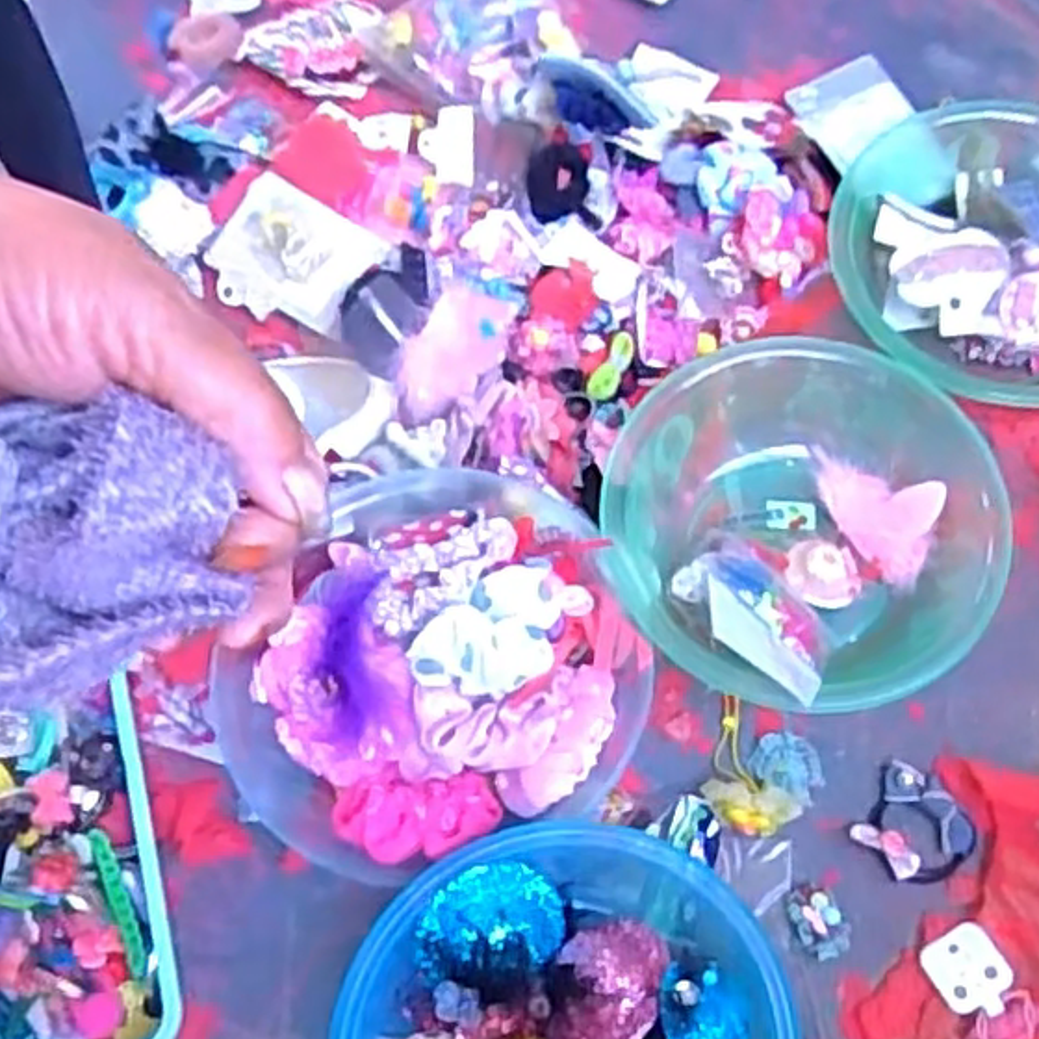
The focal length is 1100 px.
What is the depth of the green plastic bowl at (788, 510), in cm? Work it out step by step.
Edge pixels: (599, 525), (1012, 525)
Physical span ≈ 25.4 cm
Apparent span = 1012 - 599 = 413 px
Depth = focal length · physical span / apparent span = 1100 · 25.4 / 413 = 67.7 cm
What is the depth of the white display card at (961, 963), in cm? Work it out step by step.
Edge pixels: (941, 935), (999, 1013)
Physical span ≈ 5.5 cm
Apparent span = √((999 - 941)² + (1013 - 935)²) = 97 px
Depth = focal length · physical span / apparent span = 1100 · 5.5 / 97 = 62.4 cm
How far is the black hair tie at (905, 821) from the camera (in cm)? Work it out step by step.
Edge pixels: (879, 771), (970, 858)
Physical span ≈ 7.5 cm
Apparent span = √((970 - 879)² + (858 - 771)²) = 126 px
Depth = focal length · physical span / apparent span = 1100 · 7.5 / 126 = 65.5 cm
